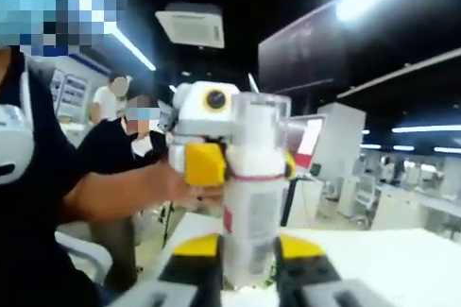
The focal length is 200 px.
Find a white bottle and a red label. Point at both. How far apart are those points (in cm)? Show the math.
White bottle: at (253, 196), depth ~ 10.2 cm
Red label: at (228, 227), depth ~ 11.1 cm
Gap across the image ~ 2.6 cm
Depth gap = 11.1 - 10.2 = 0.9 cm
Total distance = sqrt(gap across the image**2 + depth gap**2) = sqrt(2.6**2 + 0.9**2) = 2.8 cm
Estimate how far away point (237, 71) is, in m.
4.215
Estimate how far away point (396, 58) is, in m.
2.126
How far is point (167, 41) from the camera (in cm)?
311.2
